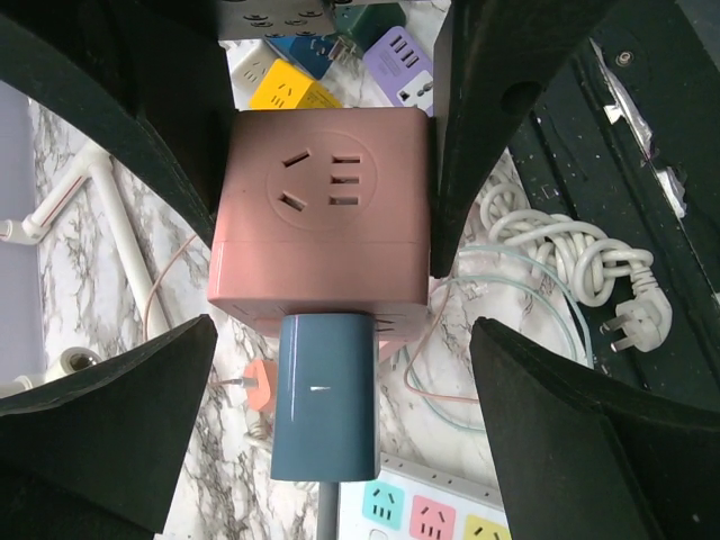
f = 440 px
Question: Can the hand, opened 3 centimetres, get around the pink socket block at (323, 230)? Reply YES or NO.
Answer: NO

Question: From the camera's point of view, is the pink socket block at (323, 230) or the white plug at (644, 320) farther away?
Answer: white plug

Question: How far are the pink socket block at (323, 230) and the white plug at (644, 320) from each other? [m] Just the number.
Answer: 0.255

